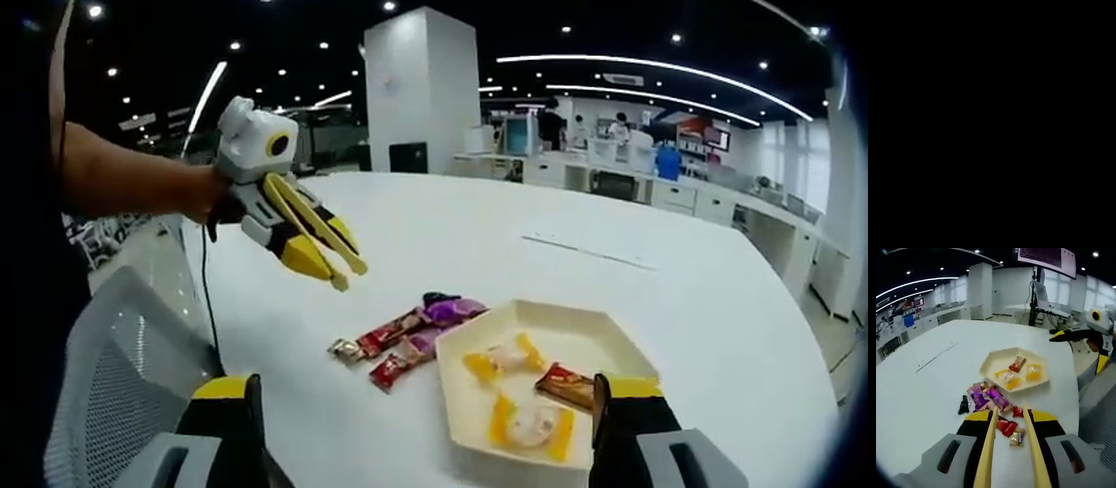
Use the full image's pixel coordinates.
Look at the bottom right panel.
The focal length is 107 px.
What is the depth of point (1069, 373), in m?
0.345
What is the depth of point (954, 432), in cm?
17.5
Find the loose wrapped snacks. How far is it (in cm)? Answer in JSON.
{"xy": [998, 399], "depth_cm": 23.6}
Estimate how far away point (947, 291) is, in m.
4.002
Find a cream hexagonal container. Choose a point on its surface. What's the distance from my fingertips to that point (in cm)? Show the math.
Where the fingertips would meet: pixel (1007, 406), depth ≈ 12.4 cm
Cream hexagonal container: pixel (990, 362), depth ≈ 36.3 cm
Forward = object depth - fingertip depth = 36.3 - 12.4 = 23.9 cm
Right of the fingertips ≈ -6.1 cm
Down from the fingertips ≈ -5.8 cm
Straight-line distance = √(forward² + right² + down²) = √(23.9² + (-6.1)² + (-5.8)²) = 25.3 cm
